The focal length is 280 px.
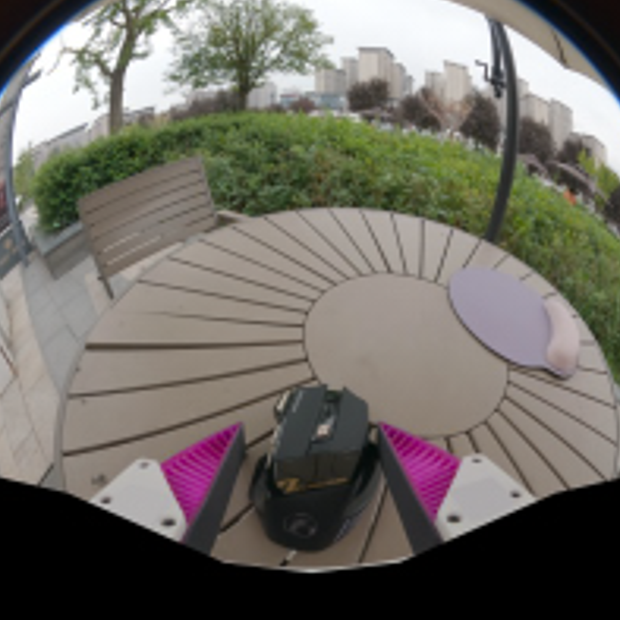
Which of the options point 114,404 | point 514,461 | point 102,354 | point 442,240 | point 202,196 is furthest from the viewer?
point 202,196

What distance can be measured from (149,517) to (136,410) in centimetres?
17.9

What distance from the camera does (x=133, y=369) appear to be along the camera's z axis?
0.237 meters

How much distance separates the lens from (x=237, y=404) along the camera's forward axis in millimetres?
218

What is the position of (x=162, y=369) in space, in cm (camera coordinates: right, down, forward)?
(-14.7, 5.8, 24.1)

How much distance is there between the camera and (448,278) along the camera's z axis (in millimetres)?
385

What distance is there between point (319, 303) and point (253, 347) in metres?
0.099

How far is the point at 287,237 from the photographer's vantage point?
1.533 feet

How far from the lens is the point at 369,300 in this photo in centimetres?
33.4

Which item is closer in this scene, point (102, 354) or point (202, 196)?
point (102, 354)

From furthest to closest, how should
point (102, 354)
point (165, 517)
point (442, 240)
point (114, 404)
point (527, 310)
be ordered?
point (442, 240), point (527, 310), point (102, 354), point (114, 404), point (165, 517)

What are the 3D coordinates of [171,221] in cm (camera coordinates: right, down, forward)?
(-47.3, -30.7, 82.5)

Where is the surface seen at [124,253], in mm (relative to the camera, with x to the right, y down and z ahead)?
(-594, -189, 722)

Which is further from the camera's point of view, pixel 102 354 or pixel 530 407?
pixel 102 354

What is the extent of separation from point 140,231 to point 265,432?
2.752 feet

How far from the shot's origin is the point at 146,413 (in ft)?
0.656

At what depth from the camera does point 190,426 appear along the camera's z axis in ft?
0.648

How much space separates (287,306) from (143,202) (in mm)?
762

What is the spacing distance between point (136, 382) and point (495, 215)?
1.056m

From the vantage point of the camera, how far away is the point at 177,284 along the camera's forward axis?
0.354 m

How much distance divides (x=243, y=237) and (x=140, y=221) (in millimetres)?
544

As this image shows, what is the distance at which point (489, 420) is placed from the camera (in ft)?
0.660
